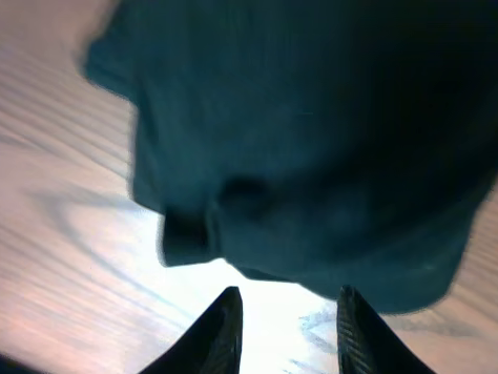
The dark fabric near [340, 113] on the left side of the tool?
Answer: No
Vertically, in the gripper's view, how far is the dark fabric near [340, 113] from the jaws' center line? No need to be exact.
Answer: 3 cm up.
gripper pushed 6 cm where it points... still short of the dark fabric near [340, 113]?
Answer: Yes
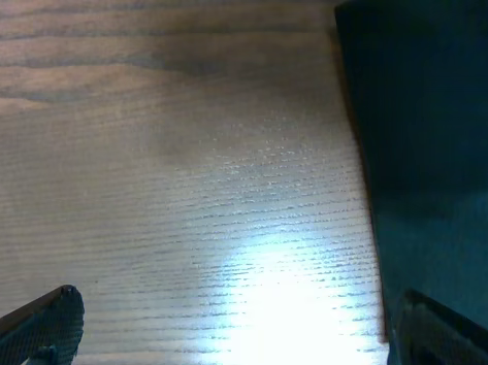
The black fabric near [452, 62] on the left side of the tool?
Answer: No
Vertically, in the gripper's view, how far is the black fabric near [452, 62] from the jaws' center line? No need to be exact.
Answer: 5 cm up.
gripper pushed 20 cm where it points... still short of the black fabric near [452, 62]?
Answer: No
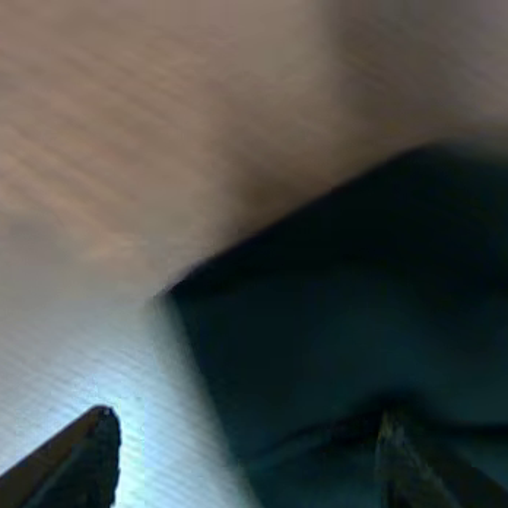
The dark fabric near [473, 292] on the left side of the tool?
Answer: No
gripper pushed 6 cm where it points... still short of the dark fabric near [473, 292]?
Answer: Yes
